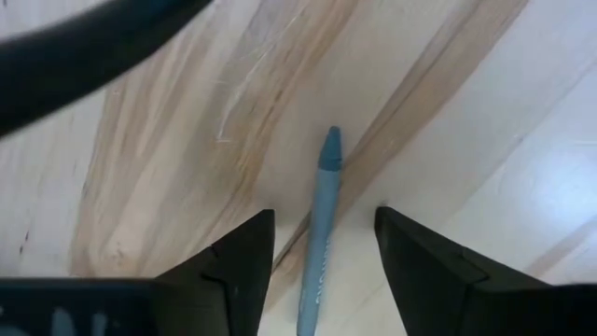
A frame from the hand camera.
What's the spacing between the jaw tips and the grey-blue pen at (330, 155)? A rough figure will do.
Approximately 3cm.
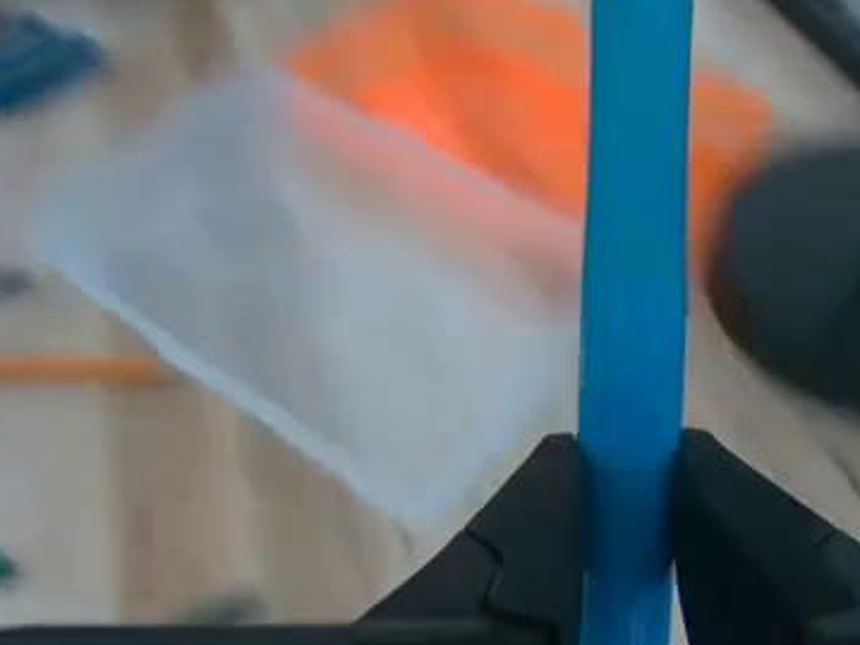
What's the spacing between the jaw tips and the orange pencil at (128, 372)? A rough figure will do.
Approximately 26cm.
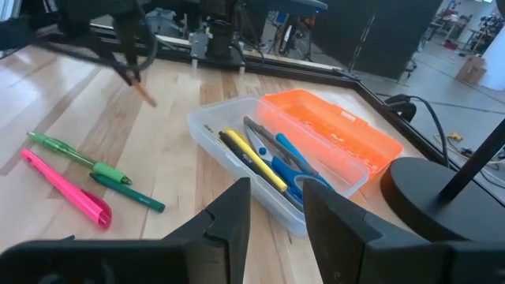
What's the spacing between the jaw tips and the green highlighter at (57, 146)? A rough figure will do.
Approximately 28cm.
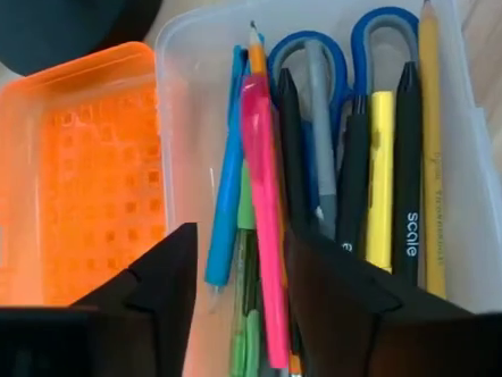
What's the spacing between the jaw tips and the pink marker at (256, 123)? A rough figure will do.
Approximately 7cm.
